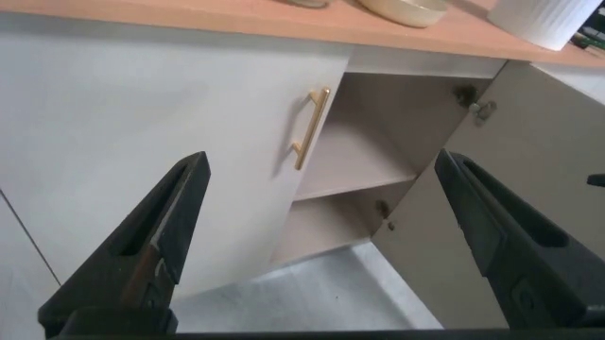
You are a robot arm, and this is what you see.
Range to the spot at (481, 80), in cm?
61.6 centimeters
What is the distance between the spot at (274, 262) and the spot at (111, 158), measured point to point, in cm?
55.2 centimeters
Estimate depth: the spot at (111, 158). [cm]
32.2 centimeters
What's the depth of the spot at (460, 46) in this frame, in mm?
432 millimeters
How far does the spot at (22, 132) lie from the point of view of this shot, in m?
0.262 meters
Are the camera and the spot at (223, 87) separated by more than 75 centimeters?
no
